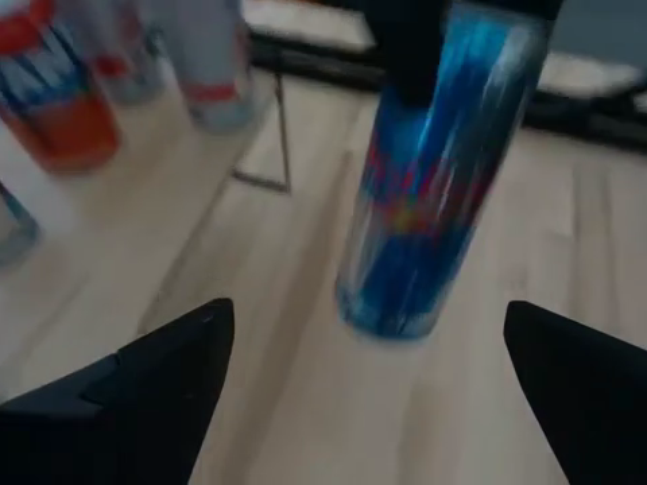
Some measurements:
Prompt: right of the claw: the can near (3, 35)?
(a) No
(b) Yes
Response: a

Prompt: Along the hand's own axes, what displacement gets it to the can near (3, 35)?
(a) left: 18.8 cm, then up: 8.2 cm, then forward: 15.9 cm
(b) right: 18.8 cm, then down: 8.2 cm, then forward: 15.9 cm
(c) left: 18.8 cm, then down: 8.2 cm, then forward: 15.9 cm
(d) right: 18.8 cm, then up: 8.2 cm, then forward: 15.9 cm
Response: a

